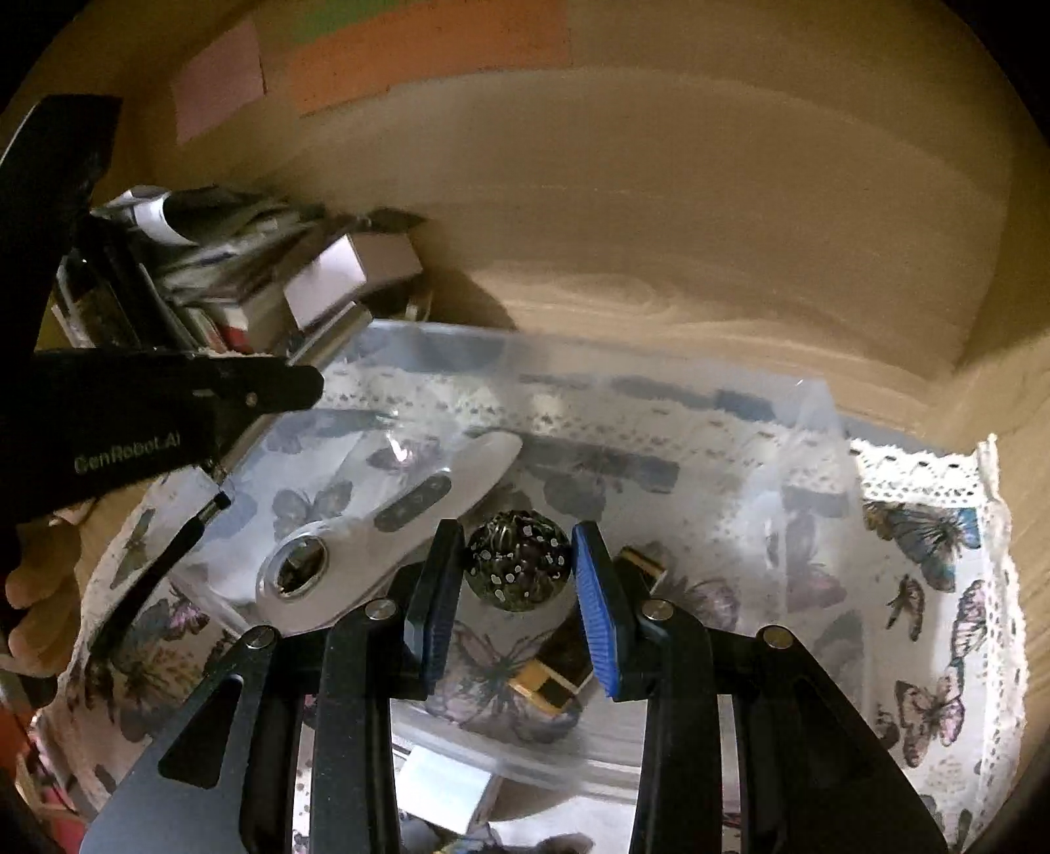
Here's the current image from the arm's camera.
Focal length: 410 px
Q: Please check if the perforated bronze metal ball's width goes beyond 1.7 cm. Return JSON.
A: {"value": true}
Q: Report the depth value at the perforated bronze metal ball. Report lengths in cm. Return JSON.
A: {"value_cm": 10.2}
